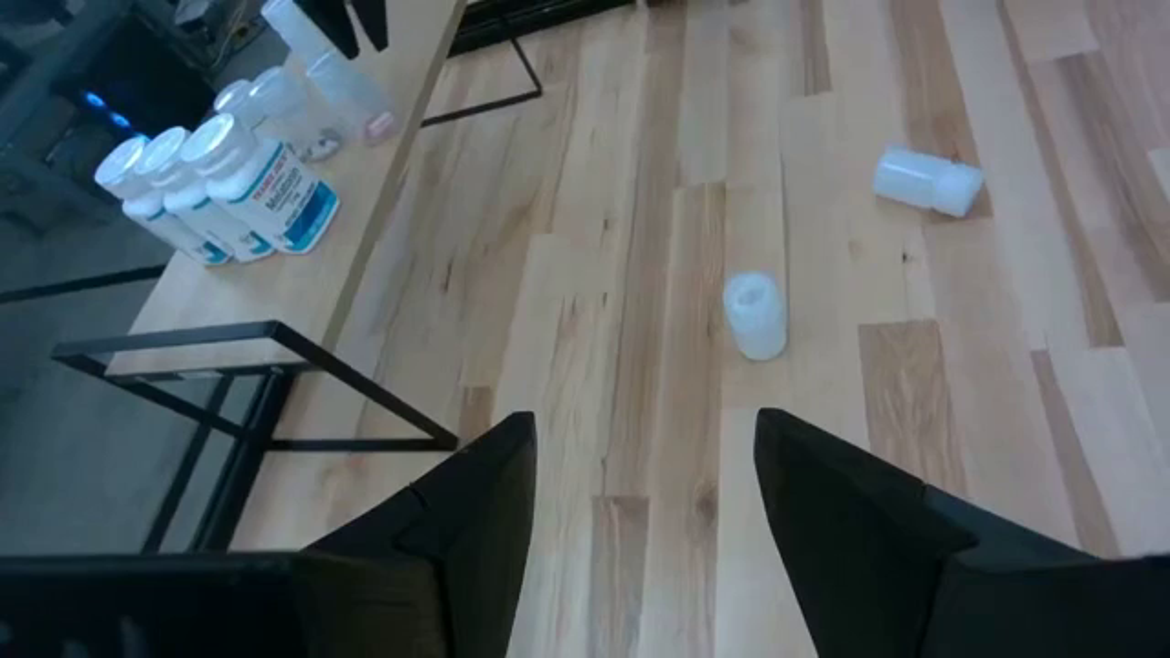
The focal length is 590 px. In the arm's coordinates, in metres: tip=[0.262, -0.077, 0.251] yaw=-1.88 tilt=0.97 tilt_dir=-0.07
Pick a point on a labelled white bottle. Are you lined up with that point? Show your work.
Labelled white bottle: at (116, 176)
Going straight down, the gripper lands at: (771, 627)
Gap right in the picture: about -0.340 m
Gap up in the picture: about 0.240 m
Picture right, in the arm's axes = (cos(yaw), sin(yaw)) = (cos(-1.88), sin(-1.88)) = (-0.304, -0.953)
Picture up, in the arm's axes = (-sin(yaw), cos(yaw)) = (0.953, -0.304)
Move = gap right * picture right + gap up * picture up = -0.340 * (-0.304, -0.953) + 0.240 * (0.953, -0.304) = (0.332, 0.251) m
Target = tip + move = (0.262, -0.077) + (0.332, 0.251) = (0.594, 0.174) m
Distance to move = sqrt(0.332^2 + 0.251^2) = 0.416 m
Lined up (within 0.02 m)? 0.416 >= 0.02, so no
